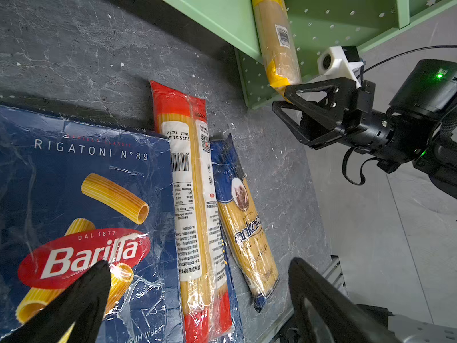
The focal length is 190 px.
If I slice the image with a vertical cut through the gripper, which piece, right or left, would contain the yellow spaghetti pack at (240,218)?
right
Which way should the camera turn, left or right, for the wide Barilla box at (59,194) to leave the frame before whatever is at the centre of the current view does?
right
